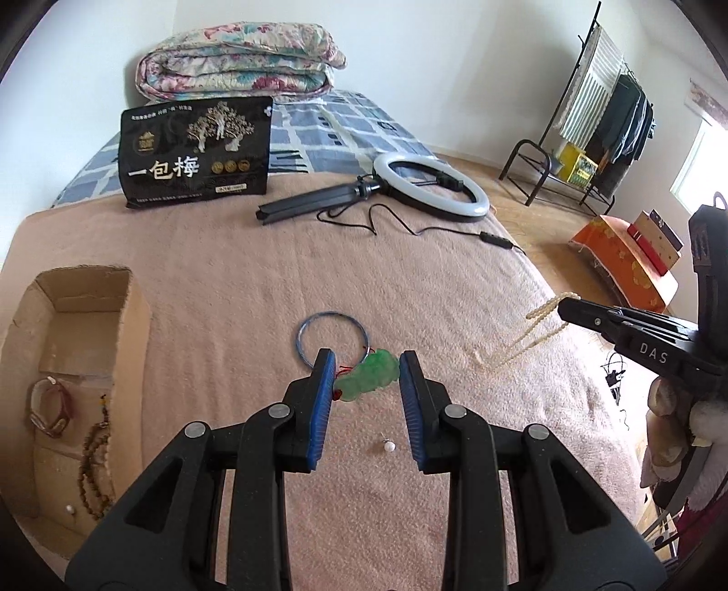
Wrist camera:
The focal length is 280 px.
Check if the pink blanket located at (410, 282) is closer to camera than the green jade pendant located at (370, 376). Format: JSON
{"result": false}

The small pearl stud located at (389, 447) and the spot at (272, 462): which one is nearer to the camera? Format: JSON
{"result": "spot at (272, 462)"}

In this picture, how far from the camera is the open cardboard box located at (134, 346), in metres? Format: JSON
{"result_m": 0.173}

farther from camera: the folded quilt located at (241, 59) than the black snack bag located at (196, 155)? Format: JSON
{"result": true}

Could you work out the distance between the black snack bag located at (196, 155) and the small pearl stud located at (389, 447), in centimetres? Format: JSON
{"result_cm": 42.3}

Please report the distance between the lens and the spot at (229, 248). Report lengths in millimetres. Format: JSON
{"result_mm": 310}

